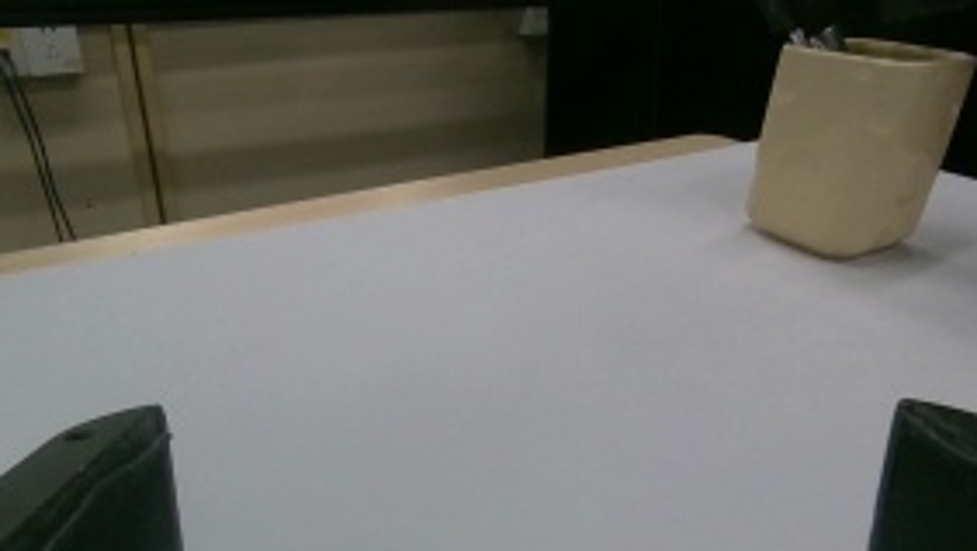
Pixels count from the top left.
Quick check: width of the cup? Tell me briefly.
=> About 0.097 m.
